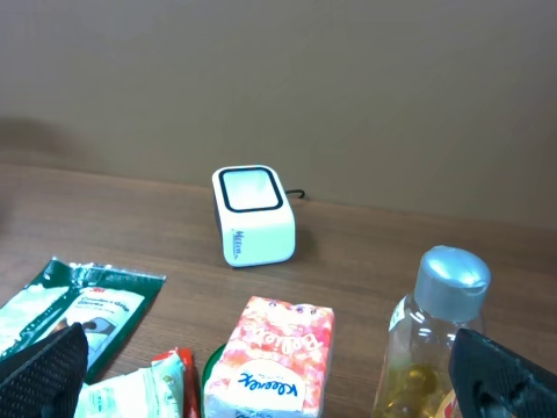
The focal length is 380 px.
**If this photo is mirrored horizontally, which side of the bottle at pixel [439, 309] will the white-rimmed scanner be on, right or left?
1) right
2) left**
1

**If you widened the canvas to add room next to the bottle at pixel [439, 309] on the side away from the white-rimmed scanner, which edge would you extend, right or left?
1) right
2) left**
1

